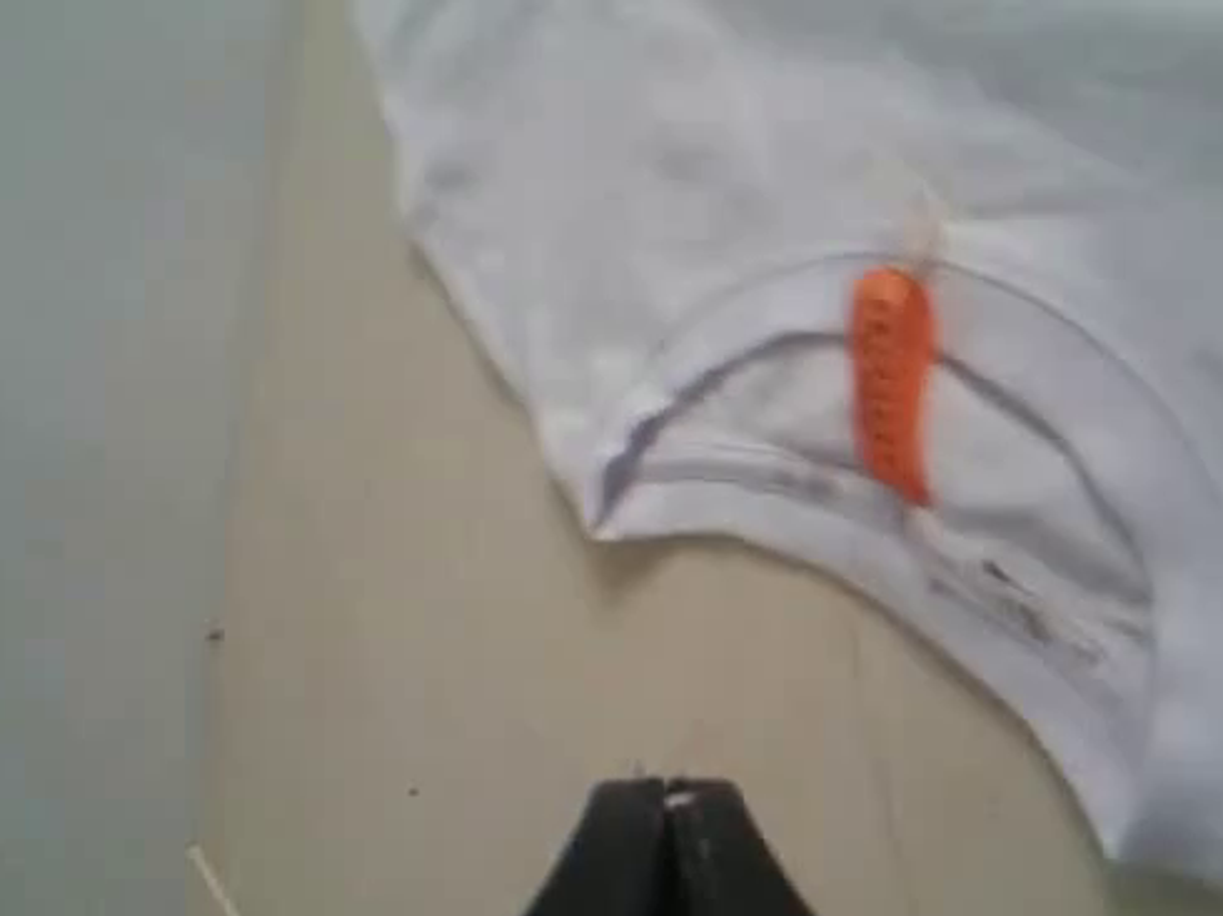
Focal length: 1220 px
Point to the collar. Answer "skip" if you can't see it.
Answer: column 862, row 537
